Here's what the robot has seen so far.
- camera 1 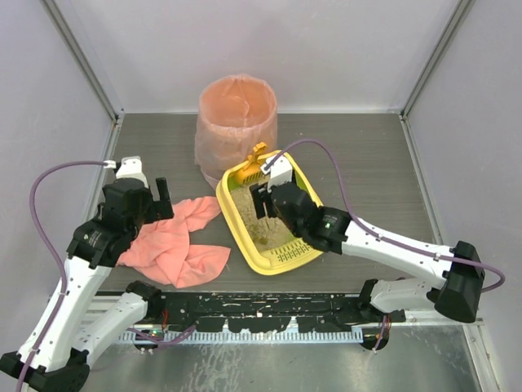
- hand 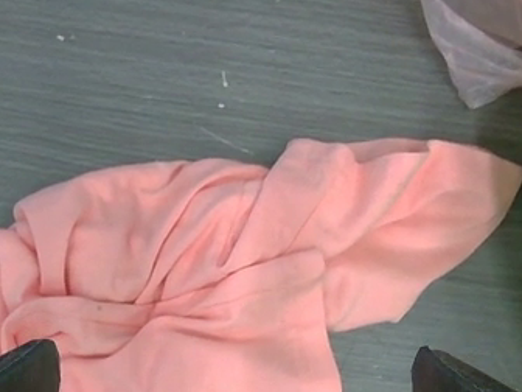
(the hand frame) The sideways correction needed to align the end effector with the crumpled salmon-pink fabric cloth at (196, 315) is 2.4 cm left.
